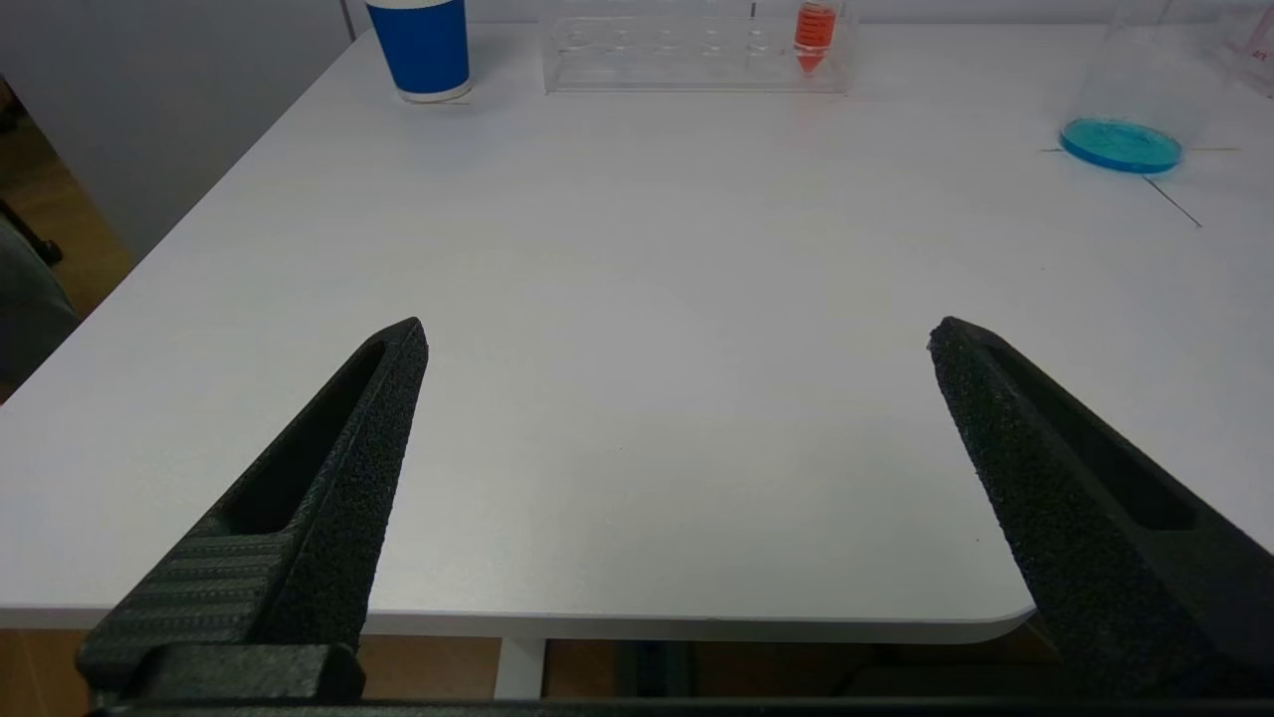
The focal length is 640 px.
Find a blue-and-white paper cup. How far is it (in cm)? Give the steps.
Location: (435, 56)
Edge pixels: (383, 52), (466, 46)
Apparent size = sqrt((466 - 383)^2 + (52 - 46)^2) = 83 px
Real size: about 6.1 cm
Distance = focal length * real size / apparent size = 640 * 6.1 / 83 = 47.0 cm
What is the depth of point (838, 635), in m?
0.212
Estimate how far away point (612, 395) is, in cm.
28.1
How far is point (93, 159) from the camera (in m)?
0.806
